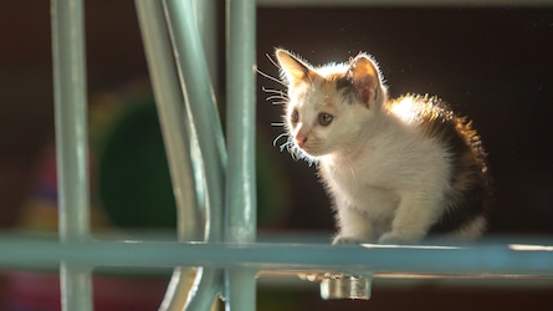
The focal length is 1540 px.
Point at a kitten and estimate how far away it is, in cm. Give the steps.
Pixel: (383, 154)
Endpoints: (276, 55), (482, 229)
Span in the image = √((482 - 276)² + (229 - 55)²) = 270 px
Real span ≈ 19.0 cm
Distance = focal length · real span / span in the image = 1540 · 19.0 / 270 = 108.4 cm
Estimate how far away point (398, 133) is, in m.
1.07
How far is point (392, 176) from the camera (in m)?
1.08
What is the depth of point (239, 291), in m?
1.01
